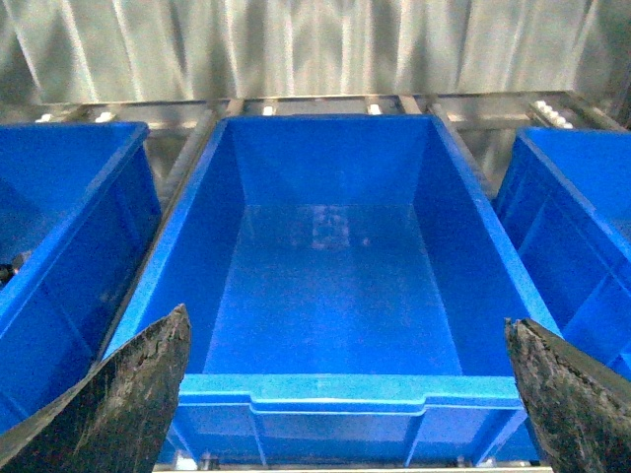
- box position in the image: x=335, y=390
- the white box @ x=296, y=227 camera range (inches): can't see any white box
- Euclidean the spot at pixel x=273, y=450–the spot at pixel x=7, y=322 (inches): 10
- the spot at pixel x=574, y=378 range from camera (inches): 3
